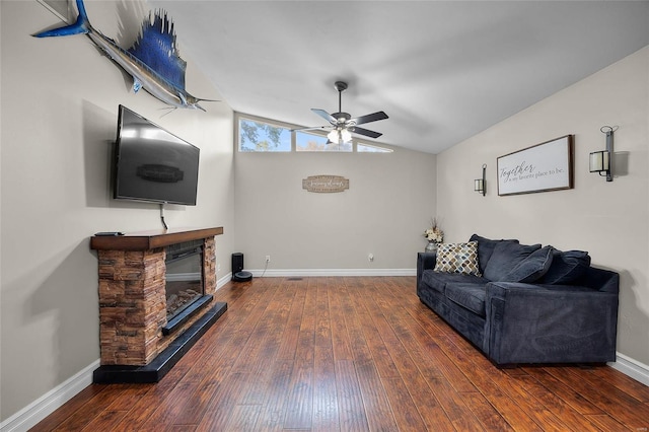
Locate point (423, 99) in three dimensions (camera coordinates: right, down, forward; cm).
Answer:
(122, -143, 339)

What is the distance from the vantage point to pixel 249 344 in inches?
102

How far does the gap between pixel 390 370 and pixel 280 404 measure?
0.89m

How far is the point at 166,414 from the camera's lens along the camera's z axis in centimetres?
168

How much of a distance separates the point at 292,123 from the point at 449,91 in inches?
122

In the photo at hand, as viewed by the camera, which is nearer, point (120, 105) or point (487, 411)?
point (487, 411)

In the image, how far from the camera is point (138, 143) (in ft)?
7.44

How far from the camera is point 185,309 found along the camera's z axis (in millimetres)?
2799

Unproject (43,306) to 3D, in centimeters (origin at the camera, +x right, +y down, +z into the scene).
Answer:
(-169, 55, 166)

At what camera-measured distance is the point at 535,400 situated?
1811 millimetres

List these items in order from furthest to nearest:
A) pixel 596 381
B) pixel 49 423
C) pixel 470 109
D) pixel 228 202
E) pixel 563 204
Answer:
pixel 228 202
pixel 470 109
pixel 563 204
pixel 596 381
pixel 49 423

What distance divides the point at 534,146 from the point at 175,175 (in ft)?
12.7

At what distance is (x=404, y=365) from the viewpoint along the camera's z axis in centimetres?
222

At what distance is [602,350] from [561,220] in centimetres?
115

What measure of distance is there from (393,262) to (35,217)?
502cm

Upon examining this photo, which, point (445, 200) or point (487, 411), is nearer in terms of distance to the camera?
point (487, 411)

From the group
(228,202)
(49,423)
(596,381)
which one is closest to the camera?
(49,423)

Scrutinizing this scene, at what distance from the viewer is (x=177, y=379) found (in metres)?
2.04

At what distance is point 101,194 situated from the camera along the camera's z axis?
2.10 meters

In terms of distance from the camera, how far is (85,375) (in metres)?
1.93

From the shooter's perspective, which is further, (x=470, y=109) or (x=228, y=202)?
(x=228, y=202)

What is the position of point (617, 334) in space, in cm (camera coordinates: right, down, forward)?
(231, 93, 217)

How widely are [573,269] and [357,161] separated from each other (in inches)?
150
